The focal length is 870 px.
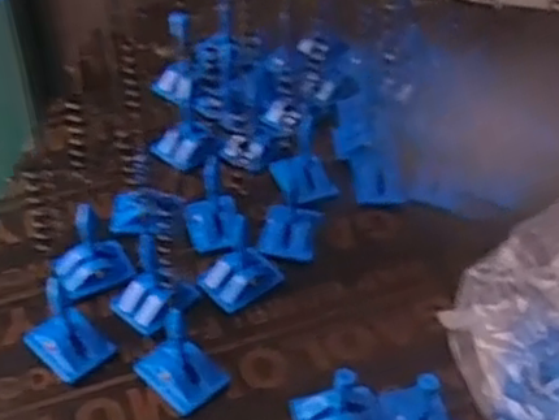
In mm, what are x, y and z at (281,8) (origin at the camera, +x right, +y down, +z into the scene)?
(2, -166, 721)

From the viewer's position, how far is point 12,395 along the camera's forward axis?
1.549 feet

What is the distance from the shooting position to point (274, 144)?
1.975 ft

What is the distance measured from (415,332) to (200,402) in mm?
134

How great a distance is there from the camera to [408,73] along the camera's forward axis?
2.282 ft

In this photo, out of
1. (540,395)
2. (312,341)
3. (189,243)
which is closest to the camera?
(540,395)

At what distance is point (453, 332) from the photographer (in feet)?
1.626

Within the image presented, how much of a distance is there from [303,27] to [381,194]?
0.202m

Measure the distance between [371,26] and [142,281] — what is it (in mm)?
326

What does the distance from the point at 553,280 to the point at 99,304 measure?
263 millimetres

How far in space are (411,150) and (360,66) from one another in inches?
4.23

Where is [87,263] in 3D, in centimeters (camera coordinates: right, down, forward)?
(-11.9, 3.3, 53.6)

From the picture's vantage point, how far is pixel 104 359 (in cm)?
49.1

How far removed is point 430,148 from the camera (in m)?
0.631

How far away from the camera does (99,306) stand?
20.61 inches

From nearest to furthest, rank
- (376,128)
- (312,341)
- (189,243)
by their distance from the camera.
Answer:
(312,341)
(189,243)
(376,128)

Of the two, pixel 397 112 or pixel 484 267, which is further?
pixel 397 112

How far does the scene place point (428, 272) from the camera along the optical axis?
21.64 inches

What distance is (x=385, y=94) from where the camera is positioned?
2.242ft

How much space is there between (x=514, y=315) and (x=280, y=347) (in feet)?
0.435

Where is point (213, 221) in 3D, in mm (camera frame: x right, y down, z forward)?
(-42, 8, 559)

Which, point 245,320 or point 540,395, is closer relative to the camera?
point 540,395

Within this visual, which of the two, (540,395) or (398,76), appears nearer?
(540,395)
